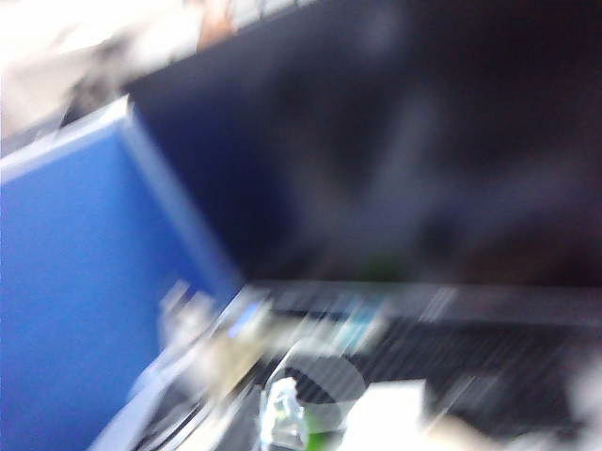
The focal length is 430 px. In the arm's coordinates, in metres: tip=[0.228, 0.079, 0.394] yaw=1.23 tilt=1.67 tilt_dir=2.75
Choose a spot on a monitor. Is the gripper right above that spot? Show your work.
Monitor: at (394, 140)
Where the gripper would land: below the image
Error right in the image ≈ 0.068 m
Error up in the image ≈ 0.311 m
Image right, in the arm's axes = (cos(yaw), sin(yaw)) = (cos(1.23), sin(1.23)) = (0.334, 0.942)
Image up, in the arm's axes = (-sin(yaw), cos(yaw)) = (-0.942, 0.334)
Move = error right × image right + error up × image up = 0.068 × (0.334, 0.942) + 0.311 × (-0.942, 0.334) = (-0.270, 0.168) m
Target = tip + move = (0.228, 0.079) + (-0.270, 0.168) = (-0.042, 0.247) m
Length of the move = √((-0.270)² + 0.168²) = 0.318 m
Lined up (within 0.02 m)? 0.318 ≥ 0.02, so no
